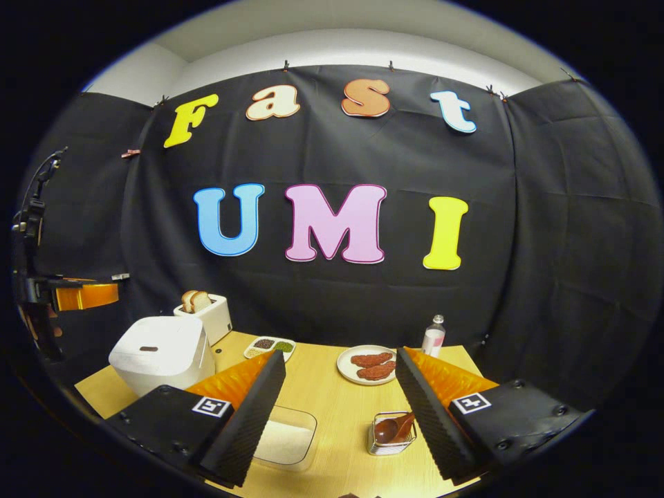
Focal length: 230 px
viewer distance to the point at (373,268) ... 80 centimeters.
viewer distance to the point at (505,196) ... 73 centimeters.
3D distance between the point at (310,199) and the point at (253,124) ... 44 centimeters.
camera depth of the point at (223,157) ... 73 centimeters.
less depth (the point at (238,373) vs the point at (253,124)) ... The point at (238,373).
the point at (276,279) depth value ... 82 centimeters.
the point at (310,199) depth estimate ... 78 centimeters.
